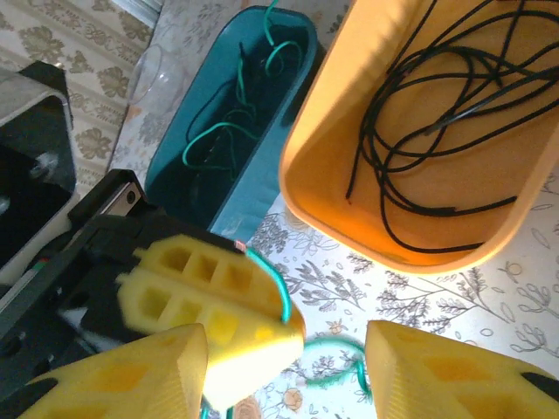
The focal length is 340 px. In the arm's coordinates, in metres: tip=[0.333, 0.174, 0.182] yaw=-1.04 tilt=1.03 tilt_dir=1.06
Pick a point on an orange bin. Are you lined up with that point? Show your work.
Orange bin: at (511, 165)
Spot straight below the gripper: (455, 342)
Offset right in the image ≈ 0.056 m
Offset up in the image ≈ 0.103 m
Image right, in the arm's axes = (cos(yaw), sin(yaw)) = (cos(-1.04), sin(-1.04)) = (0.506, -0.862)
Image up, in the arm's axes = (-sin(yaw), cos(yaw)) = (0.862, 0.506)
Move = offset right × image right + offset up × image up = 0.056 × (0.506, -0.862) + 0.103 × (0.862, 0.506) = (0.117, 0.004) m
Target = tip + move = (0.333, 0.174) + (0.117, 0.004) = (0.450, 0.178) m
Length of the move = √(0.117² + 0.004²) = 0.117 m
Lined up (within 0.02 m)? 0.117 ≥ 0.02, so no
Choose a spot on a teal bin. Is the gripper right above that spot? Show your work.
Teal bin: at (228, 202)
Spot straight below the gripper: (455, 342)
Offset right in the image ≈ -0.140 m
Offset up in the image ≈ 0.113 m
Image right, in the arm's axes = (cos(yaw), sin(yaw)) = (cos(-1.04), sin(-1.04)) = (0.506, -0.862)
Image up, in the arm's axes = (-sin(yaw), cos(yaw)) = (0.862, 0.506)
Move = offset right × image right + offset up × image up = -0.140 × (0.506, -0.862) + 0.113 × (0.862, 0.506) = (0.027, 0.178) m
Target = tip + move = (0.333, 0.174) + (0.027, 0.178) = (0.360, 0.352) m
Length of the move = √(0.027² + 0.178²) = 0.180 m
Lined up (within 0.02 m)? 0.180 ≥ 0.02, so no
